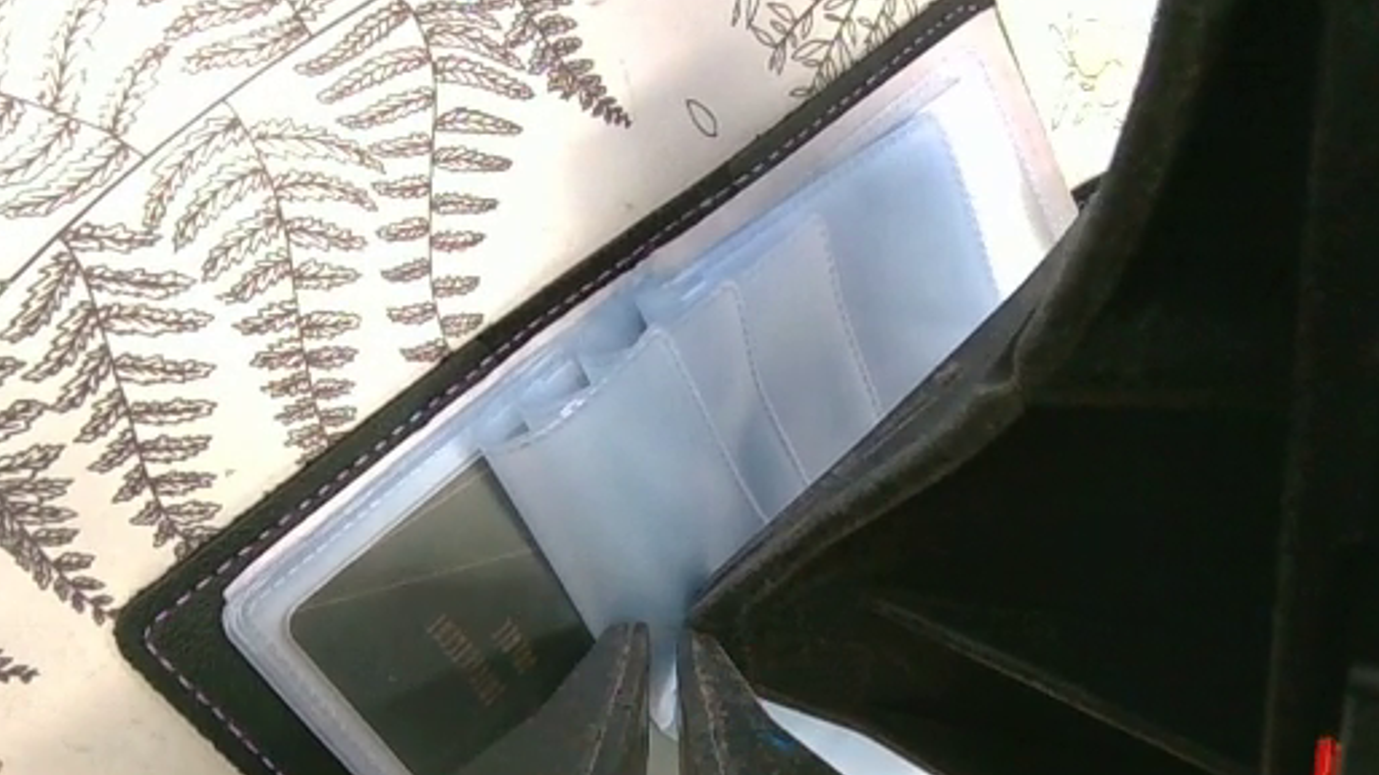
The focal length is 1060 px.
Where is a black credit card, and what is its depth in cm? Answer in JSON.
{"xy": [444, 634], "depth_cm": 13.5}
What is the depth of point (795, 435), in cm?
15.8
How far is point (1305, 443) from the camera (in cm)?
6.8
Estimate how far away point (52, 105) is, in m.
0.114
